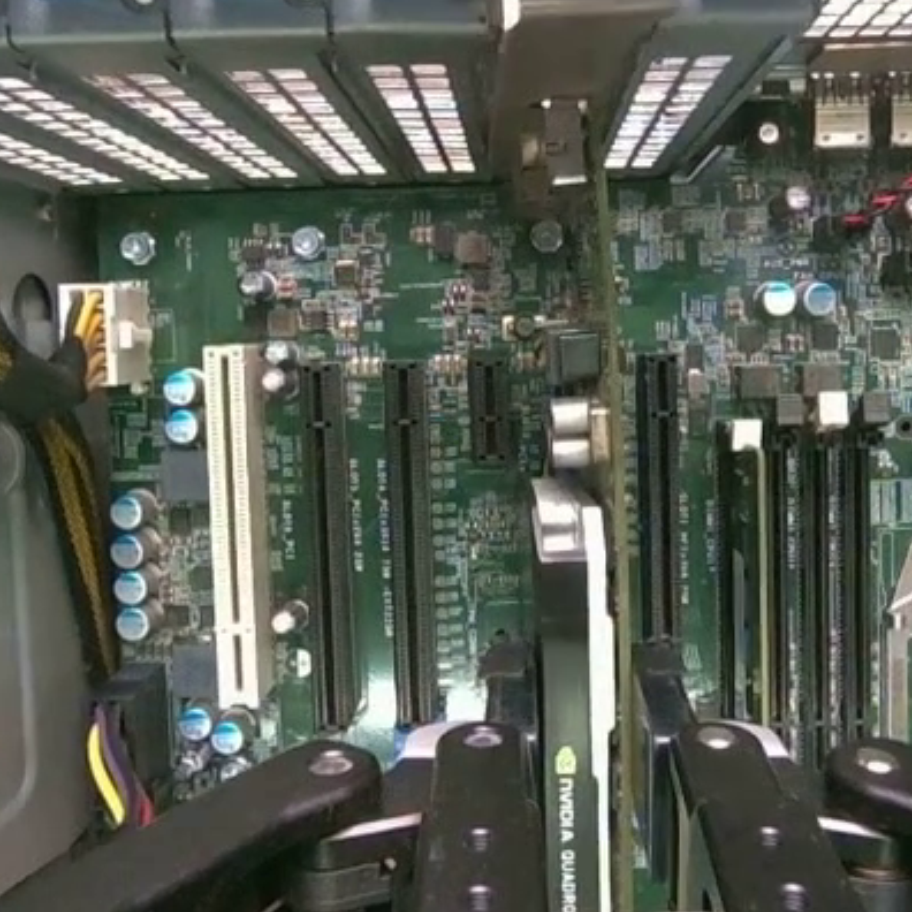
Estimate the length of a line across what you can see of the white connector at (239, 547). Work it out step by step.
Physical size: about 8.5 cm
Endpoints: (232, 345), (245, 704)
Size in the image = sqrt((245 - 232)^2 + (704 - 345)^2) = 359 px
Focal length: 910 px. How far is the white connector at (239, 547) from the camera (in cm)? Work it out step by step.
Distance = focal length * physical size / size in the image = 910 * 8.5 / 359 = 21.5 cm
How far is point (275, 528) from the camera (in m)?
0.22
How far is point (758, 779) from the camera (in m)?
0.10
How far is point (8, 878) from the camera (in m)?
0.19
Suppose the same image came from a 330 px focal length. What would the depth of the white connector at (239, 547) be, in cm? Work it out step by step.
Distance = focal length * physical size / size in the image = 330 * 8.5 / 359 = 7.8 cm
